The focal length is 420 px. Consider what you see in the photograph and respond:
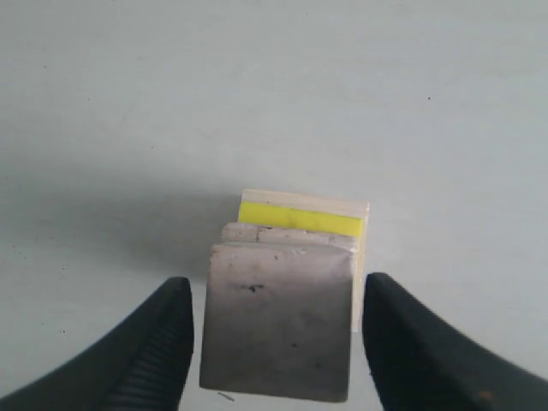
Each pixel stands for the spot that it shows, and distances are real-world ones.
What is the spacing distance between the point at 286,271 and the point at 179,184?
257 millimetres

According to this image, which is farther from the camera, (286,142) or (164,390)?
(286,142)

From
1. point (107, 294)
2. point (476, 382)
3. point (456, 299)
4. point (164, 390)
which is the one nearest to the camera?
point (476, 382)

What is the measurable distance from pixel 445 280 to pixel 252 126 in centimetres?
19.7

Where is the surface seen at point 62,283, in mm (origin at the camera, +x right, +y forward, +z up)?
(-180, 364, -81)

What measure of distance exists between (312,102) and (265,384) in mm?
270

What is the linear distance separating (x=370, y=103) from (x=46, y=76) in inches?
11.31

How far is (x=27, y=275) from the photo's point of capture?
36.9 centimetres

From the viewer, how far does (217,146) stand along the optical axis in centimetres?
35.8

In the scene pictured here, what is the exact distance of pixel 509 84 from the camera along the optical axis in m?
0.335

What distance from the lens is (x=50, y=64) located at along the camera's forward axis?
384 mm

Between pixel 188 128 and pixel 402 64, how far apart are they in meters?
0.186

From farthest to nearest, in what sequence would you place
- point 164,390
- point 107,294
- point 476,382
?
point 107,294 > point 164,390 > point 476,382

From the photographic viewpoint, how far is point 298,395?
113 mm

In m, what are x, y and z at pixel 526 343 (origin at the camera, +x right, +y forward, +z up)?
(0.189, 0.318, -0.116)

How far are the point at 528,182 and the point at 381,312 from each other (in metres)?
0.285

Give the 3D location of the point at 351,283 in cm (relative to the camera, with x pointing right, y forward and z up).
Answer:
(2.2, 11.6, -2.6)

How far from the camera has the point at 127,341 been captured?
0.083m

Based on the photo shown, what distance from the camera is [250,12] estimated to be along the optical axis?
366mm

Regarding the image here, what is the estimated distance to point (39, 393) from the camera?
0.066 metres

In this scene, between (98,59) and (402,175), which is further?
(98,59)

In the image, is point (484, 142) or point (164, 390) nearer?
point (164, 390)

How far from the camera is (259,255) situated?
0.390 ft
